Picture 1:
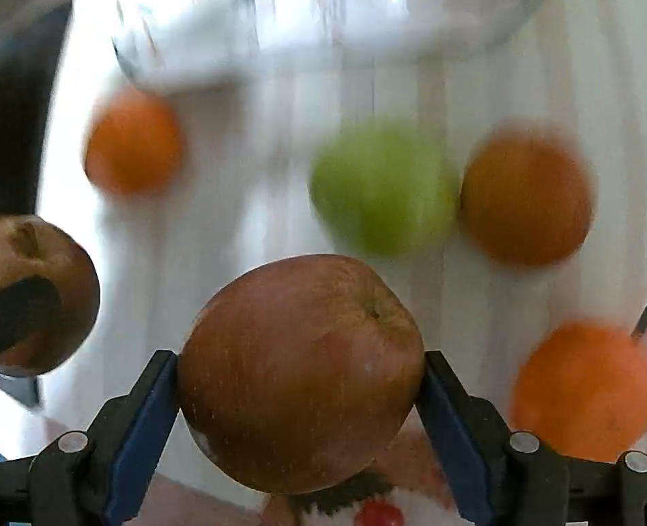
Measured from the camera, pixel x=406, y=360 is 10.1 centimetres away.
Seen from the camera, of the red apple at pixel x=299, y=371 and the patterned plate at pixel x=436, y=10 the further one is the patterned plate.
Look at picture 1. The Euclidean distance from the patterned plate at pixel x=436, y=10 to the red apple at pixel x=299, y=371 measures 18.9 centimetres.
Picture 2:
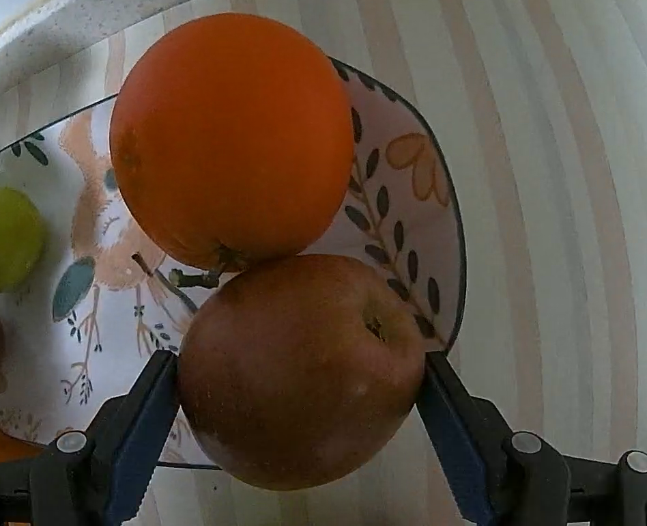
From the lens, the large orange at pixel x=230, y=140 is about 9.4 centimetres away.
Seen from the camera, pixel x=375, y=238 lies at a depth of 15.1 centimetres.
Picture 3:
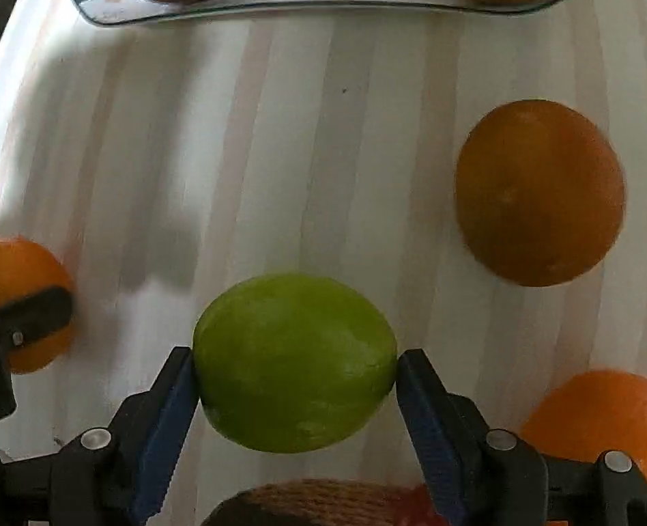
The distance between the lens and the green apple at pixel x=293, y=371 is 9.6 centimetres.
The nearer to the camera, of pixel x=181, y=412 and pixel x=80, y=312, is pixel x=181, y=412.
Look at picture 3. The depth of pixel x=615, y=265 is 13.0 centimetres.
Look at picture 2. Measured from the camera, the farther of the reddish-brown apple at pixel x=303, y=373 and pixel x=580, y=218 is pixel x=580, y=218.
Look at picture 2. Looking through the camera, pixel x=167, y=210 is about 10.0 centimetres away.
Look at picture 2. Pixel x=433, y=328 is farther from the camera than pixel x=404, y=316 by 2.5 centimetres.
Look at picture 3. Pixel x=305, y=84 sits 15.8 centimetres from the camera.
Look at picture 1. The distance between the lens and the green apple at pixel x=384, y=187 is 15.5 centimetres.
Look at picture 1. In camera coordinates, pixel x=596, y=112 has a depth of 16.3 centimetres.
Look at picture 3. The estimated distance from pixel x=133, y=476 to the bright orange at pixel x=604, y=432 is 11.8 centimetres.
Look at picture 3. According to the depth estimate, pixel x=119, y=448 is 6.9 centimetres from the camera.
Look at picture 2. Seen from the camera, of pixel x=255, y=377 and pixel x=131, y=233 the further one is pixel x=131, y=233.
